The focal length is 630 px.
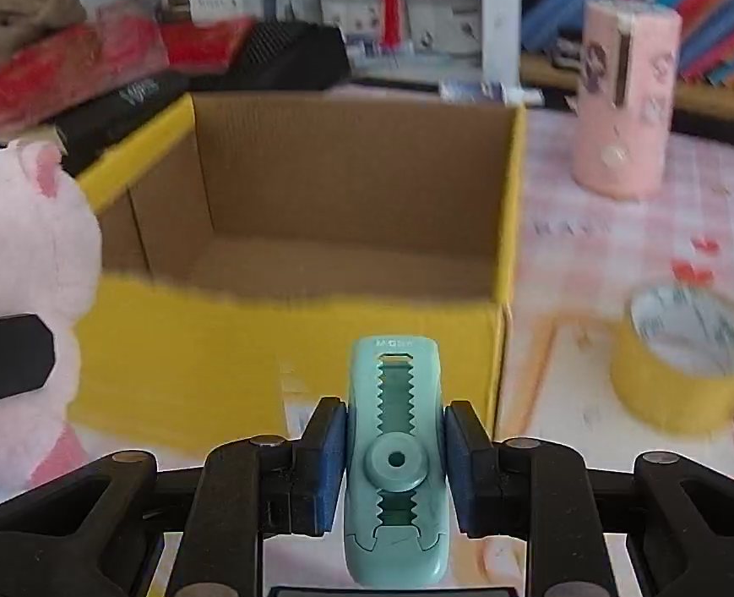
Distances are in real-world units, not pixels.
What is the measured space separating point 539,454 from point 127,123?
638 millimetres

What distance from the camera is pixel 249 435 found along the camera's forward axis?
0.29 meters

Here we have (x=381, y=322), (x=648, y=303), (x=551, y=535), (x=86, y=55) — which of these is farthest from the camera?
(x=86, y=55)

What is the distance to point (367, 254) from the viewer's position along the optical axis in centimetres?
45.7

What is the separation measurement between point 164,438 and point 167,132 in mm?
203

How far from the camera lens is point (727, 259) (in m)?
0.43

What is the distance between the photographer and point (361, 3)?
0.87 meters

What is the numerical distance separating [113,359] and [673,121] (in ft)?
2.15

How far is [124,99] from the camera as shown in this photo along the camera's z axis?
2.084ft

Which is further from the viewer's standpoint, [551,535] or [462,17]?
[462,17]

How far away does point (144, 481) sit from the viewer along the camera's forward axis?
3.32 inches

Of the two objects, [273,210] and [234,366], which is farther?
[273,210]

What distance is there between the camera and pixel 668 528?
69mm

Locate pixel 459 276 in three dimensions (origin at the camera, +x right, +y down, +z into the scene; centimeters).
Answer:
(6.3, -1.5, 43.3)

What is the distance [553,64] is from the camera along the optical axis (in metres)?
0.69

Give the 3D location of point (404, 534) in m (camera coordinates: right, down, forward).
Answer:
(0.007, 0.046, 0.117)

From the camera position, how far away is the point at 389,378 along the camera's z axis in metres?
0.13

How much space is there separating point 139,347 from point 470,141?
0.25m

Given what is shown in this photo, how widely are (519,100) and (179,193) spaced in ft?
1.37

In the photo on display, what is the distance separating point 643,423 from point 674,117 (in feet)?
1.61

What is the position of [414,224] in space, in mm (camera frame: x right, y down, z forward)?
(34, -53, 452)

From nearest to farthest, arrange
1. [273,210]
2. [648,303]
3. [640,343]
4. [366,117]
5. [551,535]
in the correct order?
[551,535] → [640,343] → [648,303] → [366,117] → [273,210]

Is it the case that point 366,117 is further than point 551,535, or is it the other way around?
point 366,117
